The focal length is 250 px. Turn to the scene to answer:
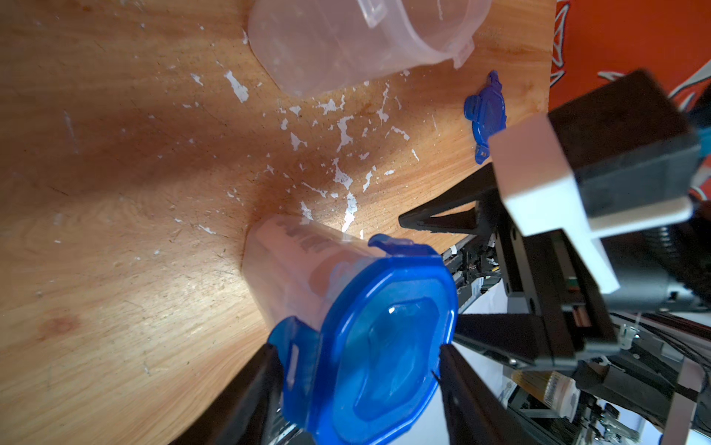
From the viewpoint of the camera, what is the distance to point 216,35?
16.8 cm

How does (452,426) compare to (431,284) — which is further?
(431,284)

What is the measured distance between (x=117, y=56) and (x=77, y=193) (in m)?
0.076

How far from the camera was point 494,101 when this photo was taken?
38.5 centimetres

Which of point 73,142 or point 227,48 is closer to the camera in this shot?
point 73,142

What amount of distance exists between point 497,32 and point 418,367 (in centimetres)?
45.0

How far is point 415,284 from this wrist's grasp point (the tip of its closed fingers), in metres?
0.033

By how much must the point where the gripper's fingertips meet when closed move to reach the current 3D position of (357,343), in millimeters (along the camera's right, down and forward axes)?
(-1, -7, -5)

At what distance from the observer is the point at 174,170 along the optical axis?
0.166 m

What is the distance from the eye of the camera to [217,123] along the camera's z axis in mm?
176

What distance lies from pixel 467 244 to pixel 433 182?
0.486ft

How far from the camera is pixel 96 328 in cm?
15.6

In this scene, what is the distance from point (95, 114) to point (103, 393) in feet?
0.543

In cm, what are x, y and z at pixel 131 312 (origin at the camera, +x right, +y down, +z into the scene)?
(-15.1, 6.0, 16.5)

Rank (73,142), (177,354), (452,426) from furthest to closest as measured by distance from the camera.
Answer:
(177,354) > (73,142) > (452,426)

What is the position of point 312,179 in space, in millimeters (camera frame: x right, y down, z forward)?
(-43, -31, 229)

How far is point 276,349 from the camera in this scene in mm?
95

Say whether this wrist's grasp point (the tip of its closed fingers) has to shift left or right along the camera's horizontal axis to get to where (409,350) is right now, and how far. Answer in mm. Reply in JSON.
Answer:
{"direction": "right", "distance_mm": 22}

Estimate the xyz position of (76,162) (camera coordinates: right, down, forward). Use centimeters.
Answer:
(-15.9, -2.7, 13.9)

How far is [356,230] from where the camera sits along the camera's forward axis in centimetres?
27.0

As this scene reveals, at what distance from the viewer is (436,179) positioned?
341 mm

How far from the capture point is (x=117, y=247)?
15.5cm

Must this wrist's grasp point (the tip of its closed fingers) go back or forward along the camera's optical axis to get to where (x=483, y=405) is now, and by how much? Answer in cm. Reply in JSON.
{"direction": "back", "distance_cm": 3.0}

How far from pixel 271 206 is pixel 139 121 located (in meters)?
0.096

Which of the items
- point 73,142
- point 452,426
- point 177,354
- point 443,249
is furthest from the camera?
point 443,249

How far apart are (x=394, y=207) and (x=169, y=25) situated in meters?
0.238

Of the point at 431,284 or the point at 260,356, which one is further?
the point at 431,284
